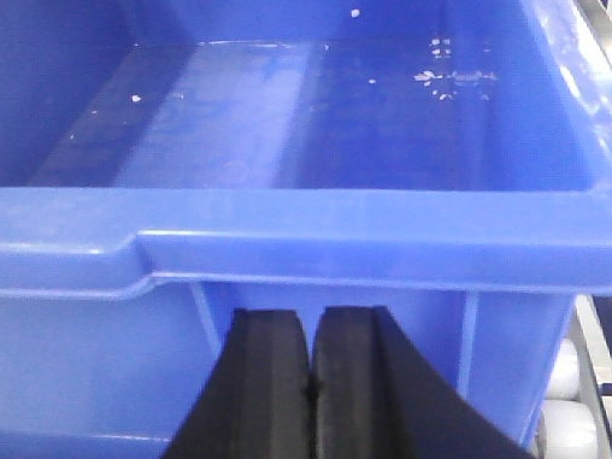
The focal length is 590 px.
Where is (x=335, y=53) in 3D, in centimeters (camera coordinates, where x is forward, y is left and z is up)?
(55.0, -2.8, 16.5)

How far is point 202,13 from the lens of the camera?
576 mm

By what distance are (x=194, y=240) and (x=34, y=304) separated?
52 mm

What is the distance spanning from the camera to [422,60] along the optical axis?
0.523 metres

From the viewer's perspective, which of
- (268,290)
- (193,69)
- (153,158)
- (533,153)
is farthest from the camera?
(193,69)

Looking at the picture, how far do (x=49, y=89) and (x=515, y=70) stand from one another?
0.368 metres

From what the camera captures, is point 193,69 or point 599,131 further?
point 193,69

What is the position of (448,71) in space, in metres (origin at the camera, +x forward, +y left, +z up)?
(0.503, -0.122, 0.135)

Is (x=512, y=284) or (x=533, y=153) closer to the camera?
(x=512, y=284)

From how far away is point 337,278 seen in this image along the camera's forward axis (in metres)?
0.123

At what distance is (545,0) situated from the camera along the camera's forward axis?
7.90 inches

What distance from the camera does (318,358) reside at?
0.316 feet

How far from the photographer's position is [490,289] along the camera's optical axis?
0.122 m

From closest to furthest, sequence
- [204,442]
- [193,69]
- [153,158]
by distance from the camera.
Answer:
[204,442] < [153,158] < [193,69]

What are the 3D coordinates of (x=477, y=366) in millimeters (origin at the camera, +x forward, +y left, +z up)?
(152, -43, -34)

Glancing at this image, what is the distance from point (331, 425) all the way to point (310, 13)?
0.533 m

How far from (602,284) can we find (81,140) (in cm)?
43.5

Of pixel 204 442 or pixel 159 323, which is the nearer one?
pixel 204 442

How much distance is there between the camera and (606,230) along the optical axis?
126 mm

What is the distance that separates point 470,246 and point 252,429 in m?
0.059

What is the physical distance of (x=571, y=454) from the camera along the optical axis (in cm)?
29.2

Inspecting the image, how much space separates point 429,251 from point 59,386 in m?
0.114

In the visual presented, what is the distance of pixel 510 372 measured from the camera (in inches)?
6.03
